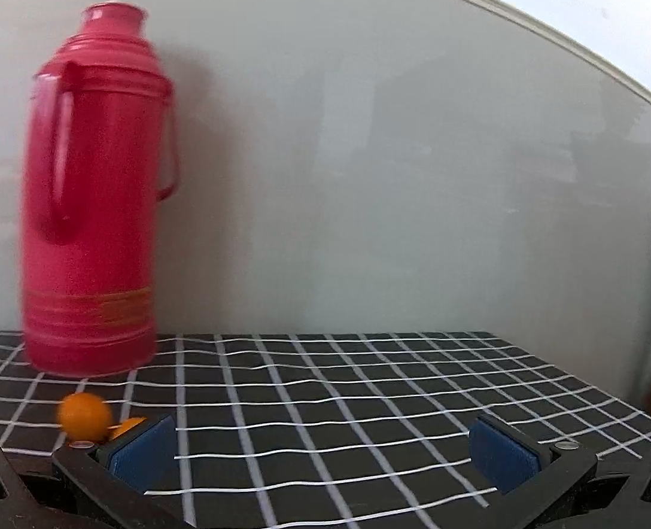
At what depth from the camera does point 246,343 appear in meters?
0.503

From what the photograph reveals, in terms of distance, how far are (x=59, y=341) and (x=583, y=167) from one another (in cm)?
84.0

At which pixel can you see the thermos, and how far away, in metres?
(94, 196), 0.345 metres

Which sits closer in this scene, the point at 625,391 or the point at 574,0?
the point at 574,0

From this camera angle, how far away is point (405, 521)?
23.2 centimetres

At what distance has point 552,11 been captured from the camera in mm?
664

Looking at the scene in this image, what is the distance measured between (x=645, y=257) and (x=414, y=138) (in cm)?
65.5

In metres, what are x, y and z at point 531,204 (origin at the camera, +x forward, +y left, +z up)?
(0.681, -0.337, 0.105)

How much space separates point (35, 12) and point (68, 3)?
0.045 m

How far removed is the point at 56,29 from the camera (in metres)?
0.424

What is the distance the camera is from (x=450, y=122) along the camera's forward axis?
0.611 m

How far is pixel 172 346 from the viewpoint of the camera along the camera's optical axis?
0.470 m

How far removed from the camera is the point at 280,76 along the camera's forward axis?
527 millimetres

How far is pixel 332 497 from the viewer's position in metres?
0.250

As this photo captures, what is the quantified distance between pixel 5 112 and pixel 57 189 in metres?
0.232

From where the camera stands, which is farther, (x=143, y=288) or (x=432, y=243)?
(x=432, y=243)

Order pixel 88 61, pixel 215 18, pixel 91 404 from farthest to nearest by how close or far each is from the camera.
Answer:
pixel 215 18
pixel 88 61
pixel 91 404

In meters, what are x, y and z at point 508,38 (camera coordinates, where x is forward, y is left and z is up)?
(0.624, -0.295, 0.377)
